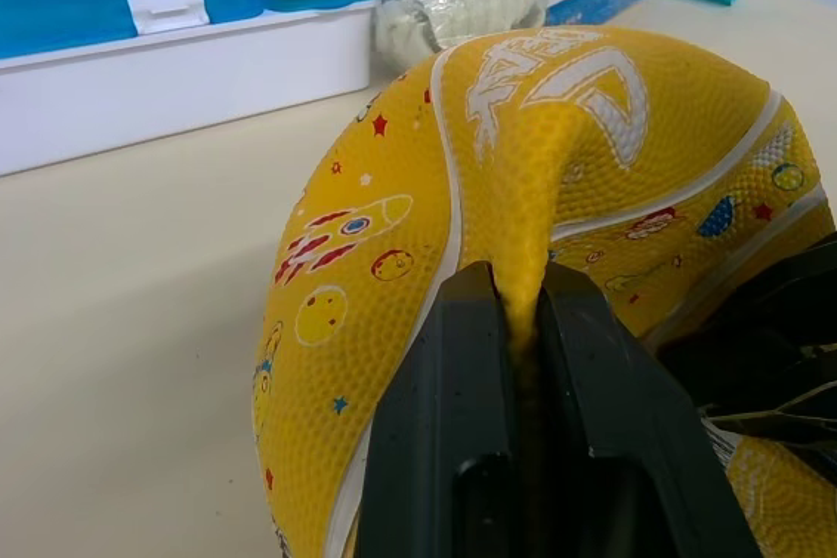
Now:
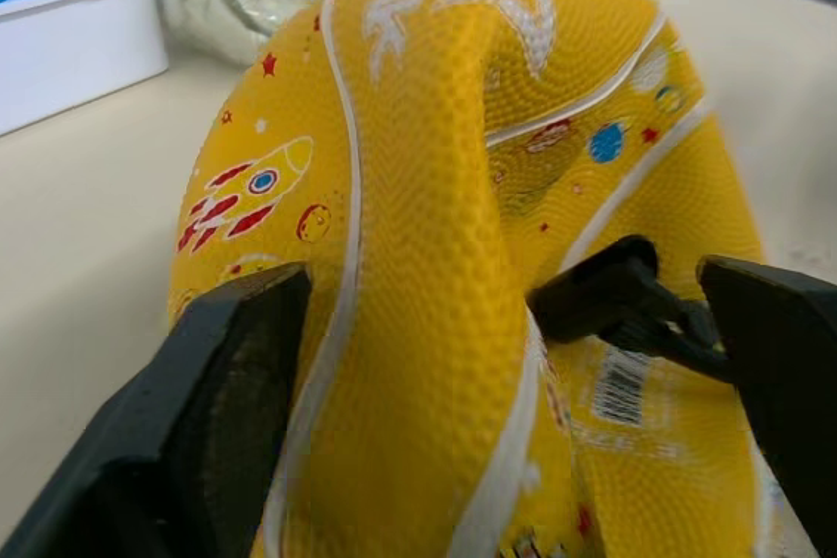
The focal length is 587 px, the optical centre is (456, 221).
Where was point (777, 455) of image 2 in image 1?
on the gripper
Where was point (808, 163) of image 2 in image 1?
out of view
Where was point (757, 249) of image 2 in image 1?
out of view
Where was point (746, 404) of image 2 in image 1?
on the gripper
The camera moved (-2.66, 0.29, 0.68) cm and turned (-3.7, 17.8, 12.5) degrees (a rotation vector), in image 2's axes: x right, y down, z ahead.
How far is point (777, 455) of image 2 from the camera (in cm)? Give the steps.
Same point in image 1: it moves with the camera, so can't triangulate
Estimated depth ≈ 8.1 cm
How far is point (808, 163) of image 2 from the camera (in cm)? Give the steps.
Same point in image 1: out of view, so can't triangulate
Estimated depth ≈ 33.6 cm
